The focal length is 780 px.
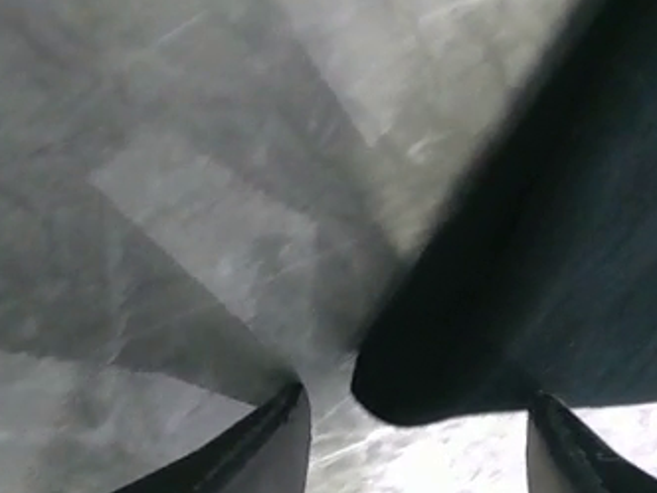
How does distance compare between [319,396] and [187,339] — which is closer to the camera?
[187,339]

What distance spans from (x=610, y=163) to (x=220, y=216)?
0.211 feet

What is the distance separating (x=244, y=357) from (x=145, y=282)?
27mm

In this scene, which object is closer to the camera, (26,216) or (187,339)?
(26,216)

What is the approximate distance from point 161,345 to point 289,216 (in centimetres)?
2.9

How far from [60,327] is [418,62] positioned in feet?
0.200

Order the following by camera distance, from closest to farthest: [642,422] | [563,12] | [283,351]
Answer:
1. [563,12]
2. [283,351]
3. [642,422]

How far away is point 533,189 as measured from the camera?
0.134m

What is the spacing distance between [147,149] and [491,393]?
0.093m

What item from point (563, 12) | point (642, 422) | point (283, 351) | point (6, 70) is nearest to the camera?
point (6, 70)

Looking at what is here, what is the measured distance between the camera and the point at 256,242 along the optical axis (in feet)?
0.384

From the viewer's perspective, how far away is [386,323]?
0.147 m

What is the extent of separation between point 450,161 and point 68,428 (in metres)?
0.074

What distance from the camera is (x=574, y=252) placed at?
0.138 m

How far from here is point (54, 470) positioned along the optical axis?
0.133 metres

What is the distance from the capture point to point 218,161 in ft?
0.342

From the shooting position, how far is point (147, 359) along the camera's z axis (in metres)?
0.124

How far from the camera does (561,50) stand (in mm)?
117

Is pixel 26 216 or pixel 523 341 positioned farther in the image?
pixel 523 341

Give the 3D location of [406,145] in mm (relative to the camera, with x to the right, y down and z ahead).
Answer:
(12, -15, 117)

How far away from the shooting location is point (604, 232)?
139mm

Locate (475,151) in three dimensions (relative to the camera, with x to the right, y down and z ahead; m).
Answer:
(0.024, -0.015, 0.124)

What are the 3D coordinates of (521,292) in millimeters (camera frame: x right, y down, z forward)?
(36, 8, 142)
